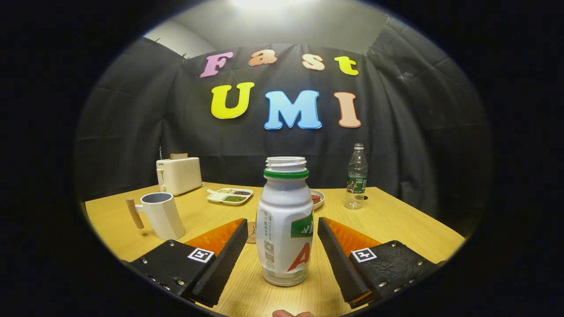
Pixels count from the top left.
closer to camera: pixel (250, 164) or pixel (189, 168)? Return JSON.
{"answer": "pixel (189, 168)"}

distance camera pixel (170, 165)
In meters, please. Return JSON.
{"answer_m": 0.461}

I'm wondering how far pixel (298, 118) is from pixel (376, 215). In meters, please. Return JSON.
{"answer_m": 0.691}

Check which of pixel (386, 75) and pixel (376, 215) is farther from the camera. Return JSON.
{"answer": "pixel (386, 75)"}

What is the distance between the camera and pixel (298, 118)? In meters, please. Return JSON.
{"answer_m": 0.798}

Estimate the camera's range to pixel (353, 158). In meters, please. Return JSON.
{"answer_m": 0.400}

